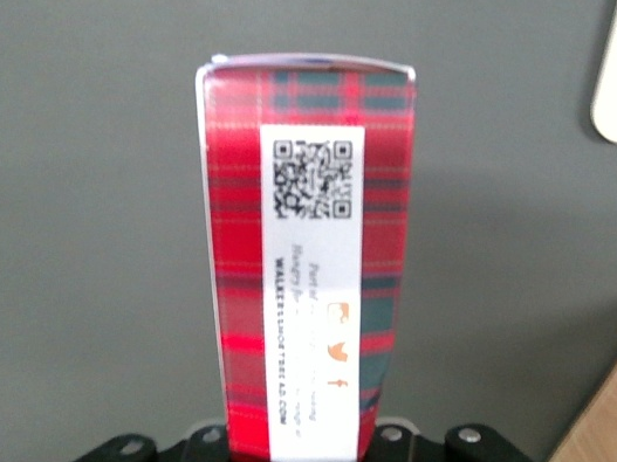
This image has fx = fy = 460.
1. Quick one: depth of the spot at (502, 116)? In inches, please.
18.4
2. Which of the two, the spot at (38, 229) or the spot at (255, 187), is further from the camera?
spot at (38, 229)
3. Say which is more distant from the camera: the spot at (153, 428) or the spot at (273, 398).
spot at (153, 428)
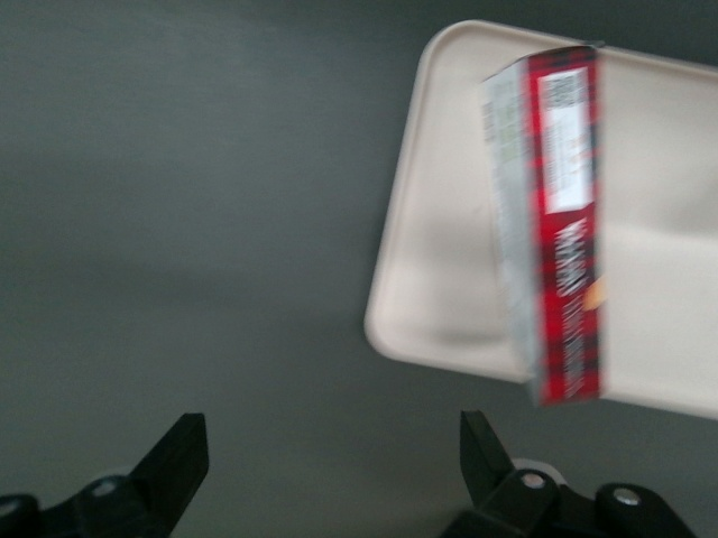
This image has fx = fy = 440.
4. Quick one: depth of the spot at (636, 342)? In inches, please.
14.6
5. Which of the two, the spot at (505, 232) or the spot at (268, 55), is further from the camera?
spot at (268, 55)
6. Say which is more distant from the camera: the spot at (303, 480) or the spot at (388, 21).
spot at (303, 480)
